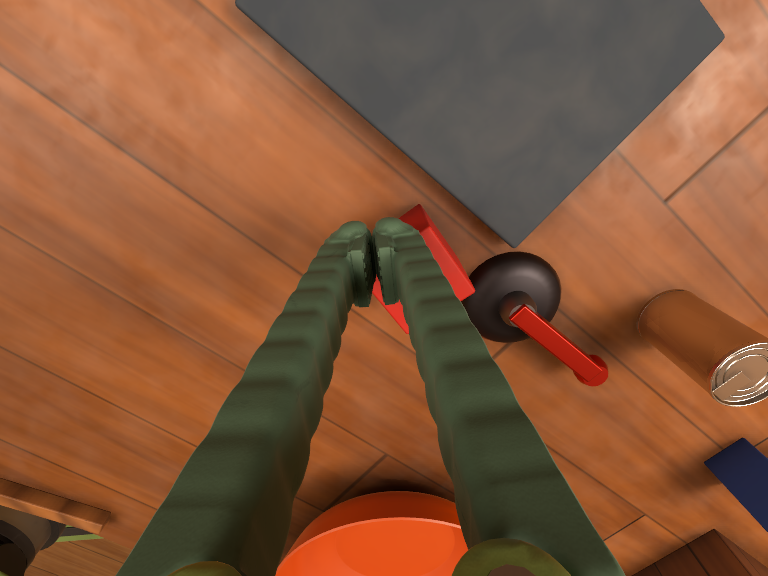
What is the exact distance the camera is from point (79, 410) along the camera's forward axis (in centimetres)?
40.2

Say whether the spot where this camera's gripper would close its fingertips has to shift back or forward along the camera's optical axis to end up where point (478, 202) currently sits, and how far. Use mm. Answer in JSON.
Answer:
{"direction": "forward", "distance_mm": 65}

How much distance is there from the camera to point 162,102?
0.285 m

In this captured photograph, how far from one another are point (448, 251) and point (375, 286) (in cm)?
5.6

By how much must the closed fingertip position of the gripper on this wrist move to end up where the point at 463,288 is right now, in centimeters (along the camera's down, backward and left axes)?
(2.0, -4.0, -6.1)

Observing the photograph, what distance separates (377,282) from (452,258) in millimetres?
54

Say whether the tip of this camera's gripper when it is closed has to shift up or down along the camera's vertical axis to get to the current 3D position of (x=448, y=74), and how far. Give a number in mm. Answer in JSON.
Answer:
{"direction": "up", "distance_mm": 124}

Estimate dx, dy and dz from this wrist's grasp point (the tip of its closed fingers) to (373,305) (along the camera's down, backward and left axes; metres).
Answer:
(0.036, -0.123, 0.004)

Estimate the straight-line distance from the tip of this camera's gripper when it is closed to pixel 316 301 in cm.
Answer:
8.9

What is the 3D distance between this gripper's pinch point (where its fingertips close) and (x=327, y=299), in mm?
85

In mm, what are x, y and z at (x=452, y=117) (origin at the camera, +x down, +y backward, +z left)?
(-120, -273, -48)

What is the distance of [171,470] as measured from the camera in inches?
17.28

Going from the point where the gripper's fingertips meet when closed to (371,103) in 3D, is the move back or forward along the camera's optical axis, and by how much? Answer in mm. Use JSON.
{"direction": "forward", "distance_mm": 36}

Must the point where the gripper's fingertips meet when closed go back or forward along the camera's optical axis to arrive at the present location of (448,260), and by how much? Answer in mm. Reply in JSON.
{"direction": "forward", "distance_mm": 31}

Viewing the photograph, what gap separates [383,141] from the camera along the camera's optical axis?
11.73 inches

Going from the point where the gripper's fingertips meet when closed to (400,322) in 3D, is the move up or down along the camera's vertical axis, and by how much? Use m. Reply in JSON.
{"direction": "down", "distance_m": 0.045}

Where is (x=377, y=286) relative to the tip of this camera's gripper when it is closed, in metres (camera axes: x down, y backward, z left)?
(0.019, -0.039, -0.001)

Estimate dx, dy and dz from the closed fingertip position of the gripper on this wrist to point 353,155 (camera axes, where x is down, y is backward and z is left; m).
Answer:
(-0.083, -0.069, 0.018)

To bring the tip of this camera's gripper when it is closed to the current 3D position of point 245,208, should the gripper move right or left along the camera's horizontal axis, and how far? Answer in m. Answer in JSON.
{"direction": "left", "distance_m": 0.107}

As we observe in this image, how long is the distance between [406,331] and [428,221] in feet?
0.266
